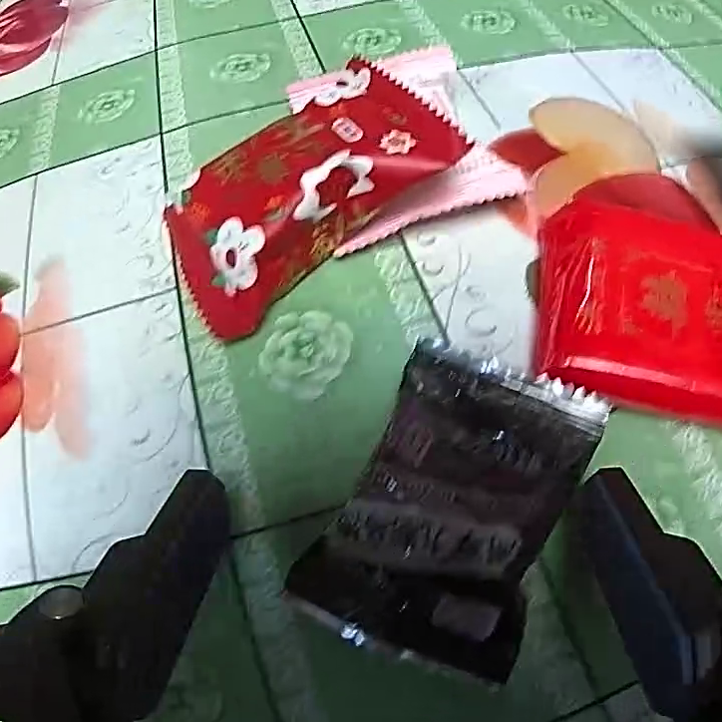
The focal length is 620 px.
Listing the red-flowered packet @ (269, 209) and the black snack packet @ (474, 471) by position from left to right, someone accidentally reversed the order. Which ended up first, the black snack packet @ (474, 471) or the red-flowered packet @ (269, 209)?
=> the black snack packet
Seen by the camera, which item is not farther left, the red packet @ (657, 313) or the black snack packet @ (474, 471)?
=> the red packet
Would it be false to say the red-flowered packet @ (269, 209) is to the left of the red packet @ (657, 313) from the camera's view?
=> no
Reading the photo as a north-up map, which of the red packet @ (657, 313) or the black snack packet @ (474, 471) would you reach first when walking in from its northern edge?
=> the red packet
